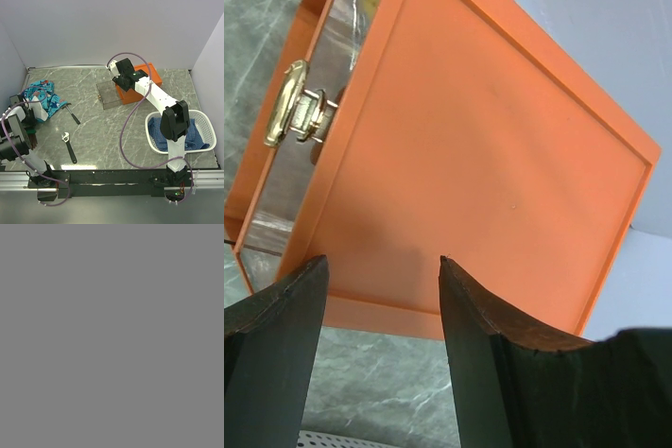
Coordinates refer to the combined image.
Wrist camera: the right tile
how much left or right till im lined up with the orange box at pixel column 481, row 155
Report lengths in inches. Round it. Close to 2 inches to the right.
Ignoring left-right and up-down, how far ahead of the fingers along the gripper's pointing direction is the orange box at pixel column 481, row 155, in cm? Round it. Something like 6 centimetres.
